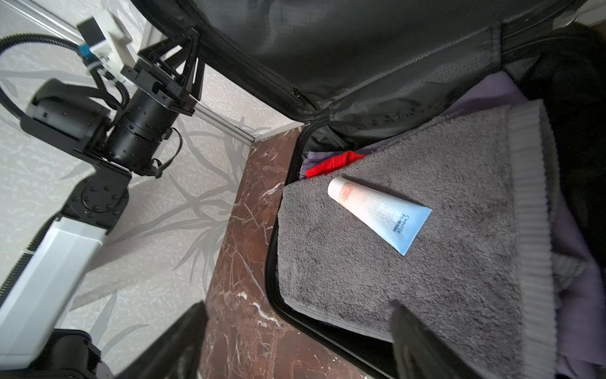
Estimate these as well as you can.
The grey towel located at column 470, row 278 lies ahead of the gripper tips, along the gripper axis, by 71 millimeters.
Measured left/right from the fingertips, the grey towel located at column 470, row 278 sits 155 millimeters right.
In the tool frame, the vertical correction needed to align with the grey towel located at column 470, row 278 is 60 millimeters down.
